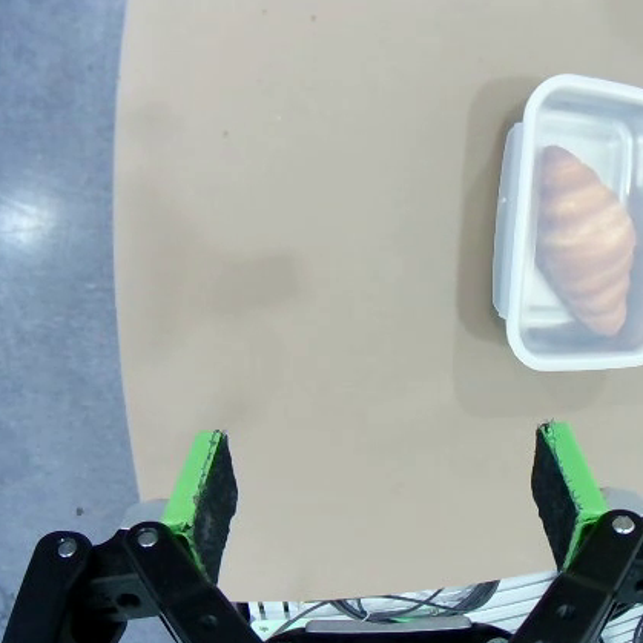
how far away is the croissant seen at [588, 238] from the camera in this shot
Answer: approx. 415 millimeters
What's your best estimate of how long the croissant seen at [588, 238] is?
Answer: approx. 126 millimeters
